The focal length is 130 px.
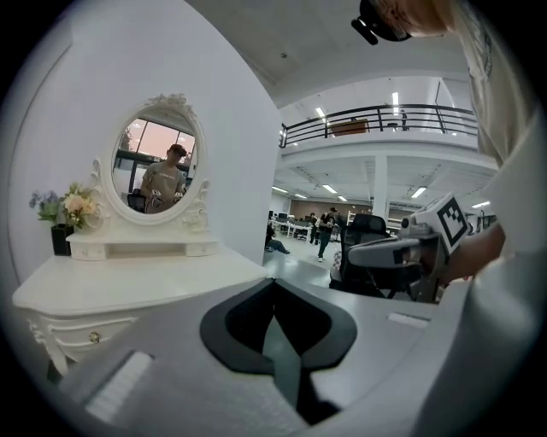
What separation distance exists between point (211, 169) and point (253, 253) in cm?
78.7

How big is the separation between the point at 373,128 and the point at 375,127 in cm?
6.6

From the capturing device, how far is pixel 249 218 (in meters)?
1.083

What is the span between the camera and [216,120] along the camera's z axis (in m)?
0.716

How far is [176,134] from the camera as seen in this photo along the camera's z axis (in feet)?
1.852

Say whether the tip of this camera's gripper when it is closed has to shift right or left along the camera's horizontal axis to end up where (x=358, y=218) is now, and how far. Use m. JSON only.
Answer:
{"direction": "right", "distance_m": 0.908}

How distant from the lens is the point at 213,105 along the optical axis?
66.5cm

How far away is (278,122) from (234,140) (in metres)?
0.657

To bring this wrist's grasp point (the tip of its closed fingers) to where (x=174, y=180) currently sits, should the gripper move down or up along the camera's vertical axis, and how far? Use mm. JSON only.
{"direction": "up", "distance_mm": 262}

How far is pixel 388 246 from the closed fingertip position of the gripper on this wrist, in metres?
0.141

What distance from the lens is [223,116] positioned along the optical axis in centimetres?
74.4

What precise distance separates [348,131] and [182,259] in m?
3.895

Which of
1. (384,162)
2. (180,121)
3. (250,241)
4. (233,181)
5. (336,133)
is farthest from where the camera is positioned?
(336,133)

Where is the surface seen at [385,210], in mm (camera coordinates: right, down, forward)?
(2184, -132, 2036)

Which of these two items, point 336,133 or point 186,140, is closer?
point 186,140

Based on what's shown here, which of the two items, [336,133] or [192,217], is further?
[336,133]

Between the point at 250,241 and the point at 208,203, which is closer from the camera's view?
the point at 208,203

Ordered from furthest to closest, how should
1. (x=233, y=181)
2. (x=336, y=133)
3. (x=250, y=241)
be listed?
(x=336, y=133)
(x=250, y=241)
(x=233, y=181)

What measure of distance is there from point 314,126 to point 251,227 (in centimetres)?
385.7

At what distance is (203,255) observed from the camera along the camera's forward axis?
25.35 inches

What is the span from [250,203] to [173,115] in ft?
2.707

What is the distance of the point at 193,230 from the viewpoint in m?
0.701

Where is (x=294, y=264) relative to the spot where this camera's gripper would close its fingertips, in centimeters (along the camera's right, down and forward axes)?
(47.1, 100.9, 268.0)

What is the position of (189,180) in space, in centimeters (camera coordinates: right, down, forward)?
(-49.3, -21.7, 66.8)

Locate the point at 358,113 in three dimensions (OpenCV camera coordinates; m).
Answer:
(2.309, -2.827, 2.540)

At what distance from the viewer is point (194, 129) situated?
1.987 feet

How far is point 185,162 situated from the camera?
2.087 ft
